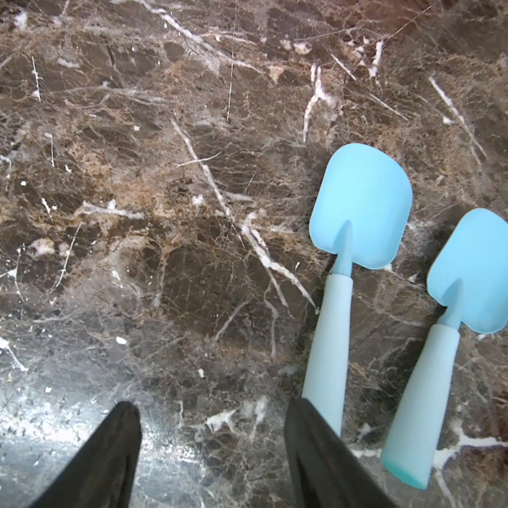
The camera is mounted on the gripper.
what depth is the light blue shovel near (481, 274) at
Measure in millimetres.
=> The camera is 215 mm from the light blue shovel near (481, 274).
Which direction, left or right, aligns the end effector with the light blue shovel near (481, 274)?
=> Right, as far as I can tell.
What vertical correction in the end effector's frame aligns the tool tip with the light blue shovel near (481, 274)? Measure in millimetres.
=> The gripper's vertical error to the light blue shovel near (481, 274), expressed in its own frame, is 22 mm down.
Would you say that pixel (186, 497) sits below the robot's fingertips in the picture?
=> Yes.
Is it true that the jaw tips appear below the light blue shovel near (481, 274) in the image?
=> Yes.
